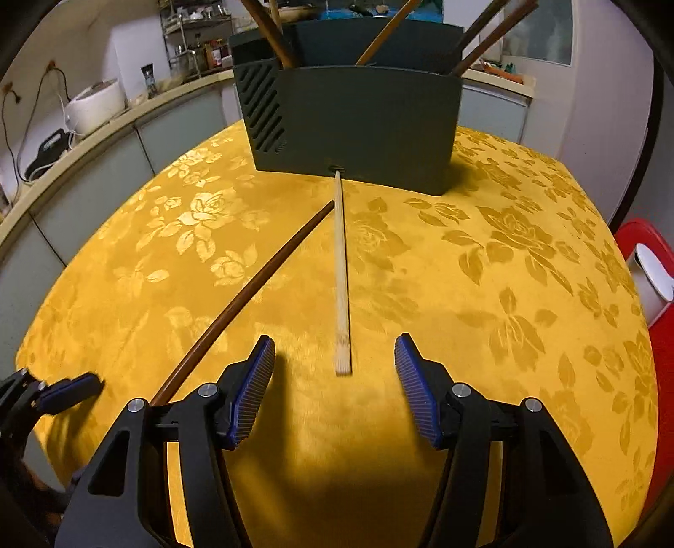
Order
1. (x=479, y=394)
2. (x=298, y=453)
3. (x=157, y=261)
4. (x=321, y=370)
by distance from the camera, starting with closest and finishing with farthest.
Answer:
(x=479, y=394) < (x=298, y=453) < (x=321, y=370) < (x=157, y=261)

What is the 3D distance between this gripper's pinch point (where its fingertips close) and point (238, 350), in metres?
0.056

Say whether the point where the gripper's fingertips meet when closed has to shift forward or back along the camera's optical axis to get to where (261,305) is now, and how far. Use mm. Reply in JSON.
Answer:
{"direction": "forward", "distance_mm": 24}

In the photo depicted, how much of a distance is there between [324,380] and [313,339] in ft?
0.080

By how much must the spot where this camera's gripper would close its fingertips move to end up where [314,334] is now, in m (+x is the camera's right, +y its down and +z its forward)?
(-0.012, -0.005, 0.011)

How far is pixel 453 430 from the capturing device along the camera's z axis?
2.43 inches

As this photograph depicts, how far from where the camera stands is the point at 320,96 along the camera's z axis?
0.182 metres

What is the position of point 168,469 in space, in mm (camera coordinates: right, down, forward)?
(-88, 102, 86)

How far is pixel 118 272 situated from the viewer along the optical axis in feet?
0.594

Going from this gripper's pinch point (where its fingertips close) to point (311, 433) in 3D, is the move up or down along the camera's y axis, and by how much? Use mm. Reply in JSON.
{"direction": "down", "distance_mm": 37}

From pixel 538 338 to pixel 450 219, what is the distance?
11.9 cm

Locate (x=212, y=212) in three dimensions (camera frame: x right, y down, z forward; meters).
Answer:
(-0.116, -0.061, 0.223)

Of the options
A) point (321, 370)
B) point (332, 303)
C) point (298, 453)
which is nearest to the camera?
point (298, 453)

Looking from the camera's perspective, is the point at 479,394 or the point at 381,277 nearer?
the point at 479,394

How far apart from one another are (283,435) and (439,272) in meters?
0.135

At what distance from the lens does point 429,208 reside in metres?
0.207

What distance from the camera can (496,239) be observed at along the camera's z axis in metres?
0.181

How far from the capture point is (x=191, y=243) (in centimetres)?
19.6

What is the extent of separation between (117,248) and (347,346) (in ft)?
0.857

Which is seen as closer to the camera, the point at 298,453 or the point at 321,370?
the point at 298,453

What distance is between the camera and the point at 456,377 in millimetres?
117

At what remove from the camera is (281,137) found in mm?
229

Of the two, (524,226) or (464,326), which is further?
(524,226)

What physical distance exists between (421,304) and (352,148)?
153mm

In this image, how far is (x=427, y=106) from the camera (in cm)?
16.0

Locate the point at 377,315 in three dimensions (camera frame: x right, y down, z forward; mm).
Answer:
(24, 22, 145)

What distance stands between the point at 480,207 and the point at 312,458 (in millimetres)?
235
